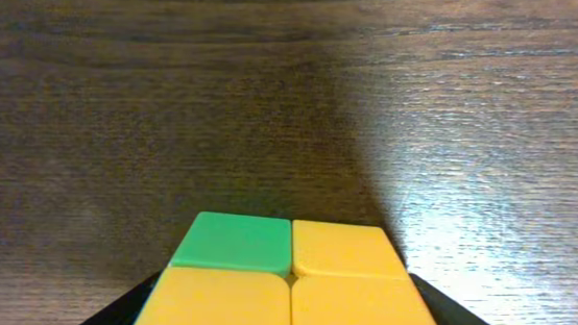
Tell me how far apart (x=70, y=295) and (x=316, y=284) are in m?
0.078

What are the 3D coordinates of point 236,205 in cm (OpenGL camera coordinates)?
(-1.4, -1.2, -9.0)

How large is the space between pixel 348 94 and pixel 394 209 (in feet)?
0.110

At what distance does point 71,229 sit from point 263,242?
5.6 centimetres

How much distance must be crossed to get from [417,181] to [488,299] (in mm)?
46

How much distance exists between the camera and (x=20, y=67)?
7.9 centimetres

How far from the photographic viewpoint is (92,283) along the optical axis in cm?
9.7

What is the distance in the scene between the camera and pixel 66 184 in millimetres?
88

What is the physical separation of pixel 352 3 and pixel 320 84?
19 millimetres

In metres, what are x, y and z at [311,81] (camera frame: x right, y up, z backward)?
(0.005, 0.019, -0.081)

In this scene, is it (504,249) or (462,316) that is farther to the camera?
(504,249)

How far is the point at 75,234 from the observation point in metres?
0.092

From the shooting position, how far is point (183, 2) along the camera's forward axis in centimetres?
7.5

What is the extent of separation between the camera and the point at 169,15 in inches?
3.00

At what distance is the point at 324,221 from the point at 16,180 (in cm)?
8.2

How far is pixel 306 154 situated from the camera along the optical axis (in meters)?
0.086

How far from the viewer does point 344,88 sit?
3.20 inches

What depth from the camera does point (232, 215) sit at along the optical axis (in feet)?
0.296

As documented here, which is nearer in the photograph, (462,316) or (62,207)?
(462,316)

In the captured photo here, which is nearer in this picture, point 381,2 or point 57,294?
point 381,2

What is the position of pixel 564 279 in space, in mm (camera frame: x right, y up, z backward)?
(81, -35, -98)
